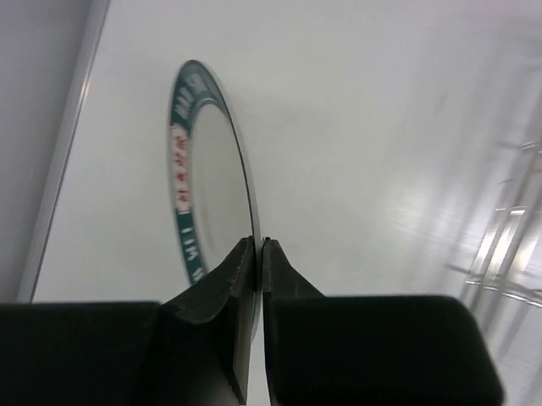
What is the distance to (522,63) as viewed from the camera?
25.2cm

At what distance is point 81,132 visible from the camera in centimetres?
35.6

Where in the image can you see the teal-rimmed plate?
(188, 161)

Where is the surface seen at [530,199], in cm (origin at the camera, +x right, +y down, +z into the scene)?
(20.2, -0.3, 25.8)

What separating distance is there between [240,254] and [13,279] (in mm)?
422

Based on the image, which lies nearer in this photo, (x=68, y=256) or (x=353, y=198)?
(x=353, y=198)

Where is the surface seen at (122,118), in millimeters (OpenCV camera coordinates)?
(-157, -88, 342)

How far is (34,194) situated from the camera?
15.05 inches

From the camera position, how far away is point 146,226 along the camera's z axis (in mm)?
345

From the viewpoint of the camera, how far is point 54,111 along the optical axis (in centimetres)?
36.7

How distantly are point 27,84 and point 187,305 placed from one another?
1.447 ft

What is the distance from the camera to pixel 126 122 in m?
0.341

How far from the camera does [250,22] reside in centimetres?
30.0

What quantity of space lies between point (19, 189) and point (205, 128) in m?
0.349

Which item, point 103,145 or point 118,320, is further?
point 103,145

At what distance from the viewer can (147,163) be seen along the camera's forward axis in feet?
1.111

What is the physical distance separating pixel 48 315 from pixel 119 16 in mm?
386

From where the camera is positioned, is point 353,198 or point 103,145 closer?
point 353,198
